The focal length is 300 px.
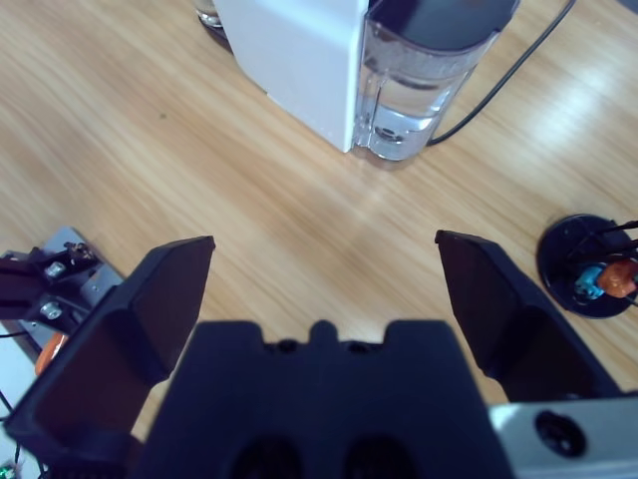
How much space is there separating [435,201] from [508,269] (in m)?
0.268

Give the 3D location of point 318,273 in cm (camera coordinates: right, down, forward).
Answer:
(-0.9, 2.3, 32.2)

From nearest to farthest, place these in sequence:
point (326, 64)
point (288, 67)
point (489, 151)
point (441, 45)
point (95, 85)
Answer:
point (441, 45) → point (326, 64) → point (288, 67) → point (489, 151) → point (95, 85)

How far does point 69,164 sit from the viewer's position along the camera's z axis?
13.98 inches

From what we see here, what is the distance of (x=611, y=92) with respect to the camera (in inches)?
13.74

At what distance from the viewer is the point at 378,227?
0.330m

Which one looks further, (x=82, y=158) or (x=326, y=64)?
(x=82, y=158)

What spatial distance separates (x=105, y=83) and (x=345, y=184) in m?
0.339

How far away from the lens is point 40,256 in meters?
0.314

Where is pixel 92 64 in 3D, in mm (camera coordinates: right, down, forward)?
(-310, -250, 381)

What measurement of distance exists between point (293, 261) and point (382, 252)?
0.321 ft

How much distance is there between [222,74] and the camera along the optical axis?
1.218 ft

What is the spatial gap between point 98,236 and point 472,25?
1.323 feet

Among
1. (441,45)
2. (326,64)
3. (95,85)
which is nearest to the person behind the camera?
(441,45)

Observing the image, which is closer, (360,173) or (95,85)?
(360,173)

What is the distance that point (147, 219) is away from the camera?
339 millimetres

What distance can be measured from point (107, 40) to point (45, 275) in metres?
0.326

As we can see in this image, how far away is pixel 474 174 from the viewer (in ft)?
1.106

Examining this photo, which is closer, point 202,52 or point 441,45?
point 441,45

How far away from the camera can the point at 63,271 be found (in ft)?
0.974

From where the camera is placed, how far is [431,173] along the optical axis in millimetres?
339

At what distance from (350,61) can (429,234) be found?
18.8 cm

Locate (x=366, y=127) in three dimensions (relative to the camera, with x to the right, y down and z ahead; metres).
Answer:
(0.038, -0.122, 0.287)
